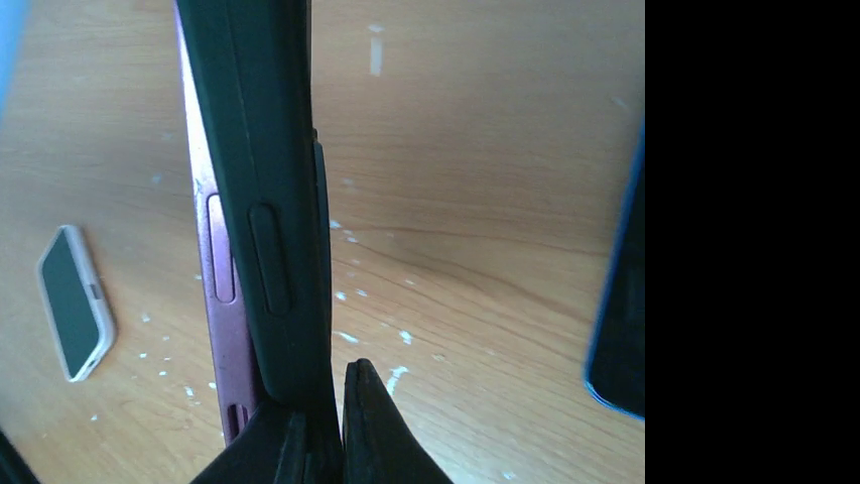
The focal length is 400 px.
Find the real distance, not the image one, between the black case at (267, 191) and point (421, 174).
About 17.9 cm
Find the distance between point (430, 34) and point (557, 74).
About 7.4 cm
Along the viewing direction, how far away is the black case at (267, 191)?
About 5.0 cm
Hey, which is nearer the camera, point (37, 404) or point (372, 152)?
Point (372, 152)
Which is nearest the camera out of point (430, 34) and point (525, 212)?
Point (525, 212)
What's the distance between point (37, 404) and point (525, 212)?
About 49.6 cm
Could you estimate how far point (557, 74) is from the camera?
About 18.5 cm
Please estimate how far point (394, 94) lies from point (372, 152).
About 3.6 cm
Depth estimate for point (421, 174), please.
About 21.6 cm
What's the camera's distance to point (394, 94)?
About 23.1 cm
